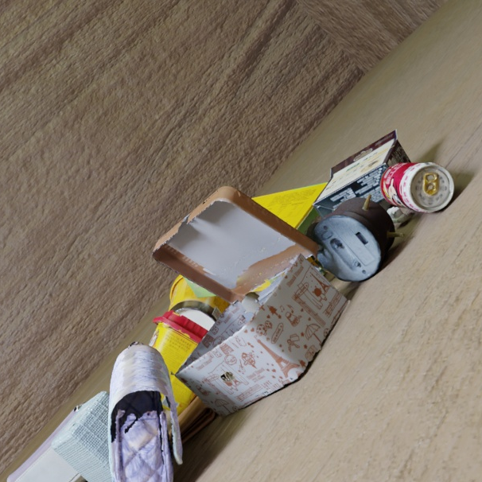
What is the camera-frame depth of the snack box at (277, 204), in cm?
105.3
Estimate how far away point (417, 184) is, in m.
0.80
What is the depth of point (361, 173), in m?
0.94
